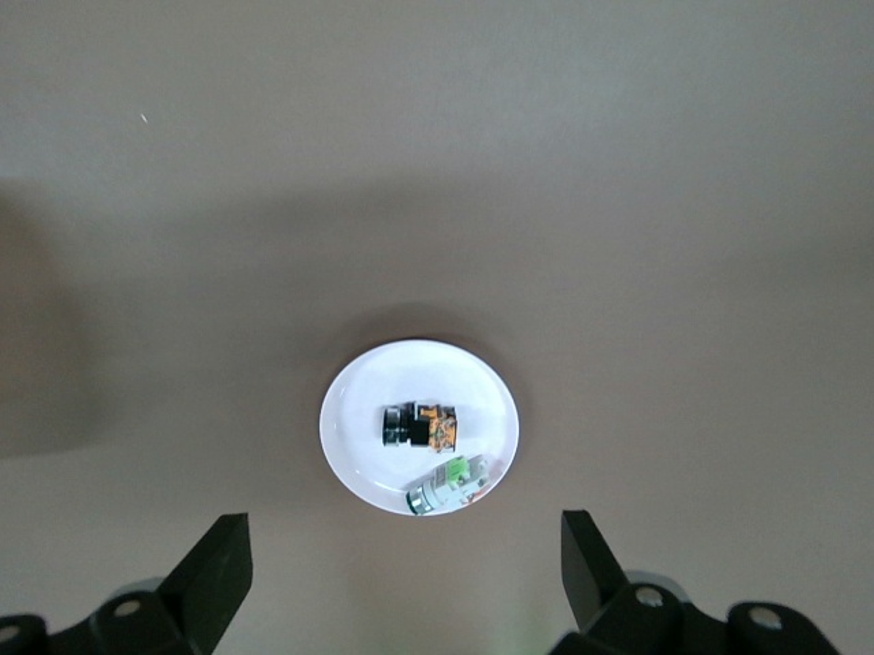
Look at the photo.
<question>Please report the distance between the lens and the switch.</question>
<answer>Its depth is about 487 mm.</answer>
<question>how wide the plate is?</question>
<answer>Looks like 185 mm.</answer>
<question>How far does the plate lie from the point of view of this shot?</question>
<answer>Its depth is about 497 mm.</answer>
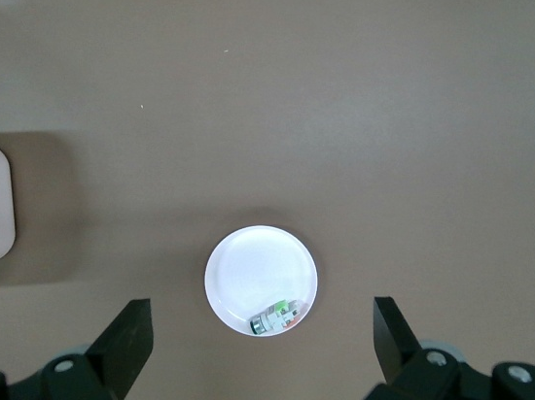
<question>Please report the distance between the lens and the pink plate.</question>
<answer>Its depth is about 626 mm.</answer>
<question>how wide the pink plate is?</question>
<answer>Looks like 185 mm.</answer>
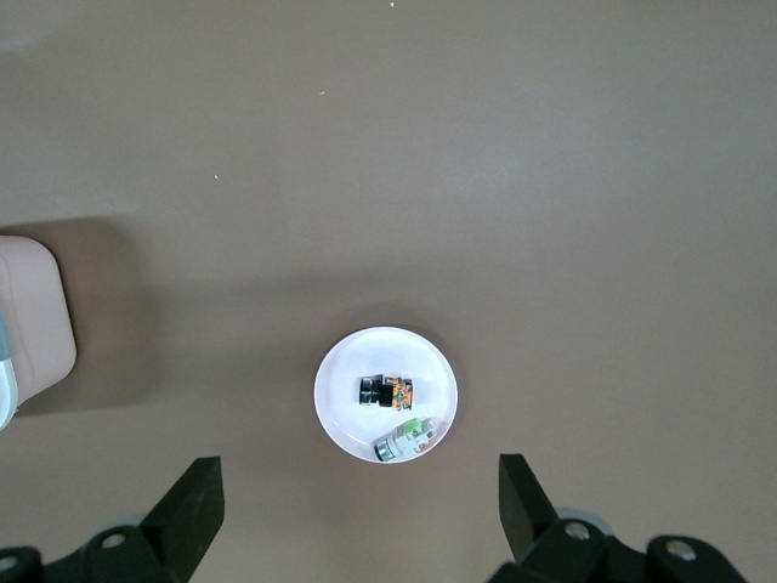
<question>Please report the distance between the lens and the white box.</question>
<answer>Its depth is about 543 mm.</answer>
<question>how wide the pale pink plate is?</question>
<answer>Looks like 182 mm.</answer>
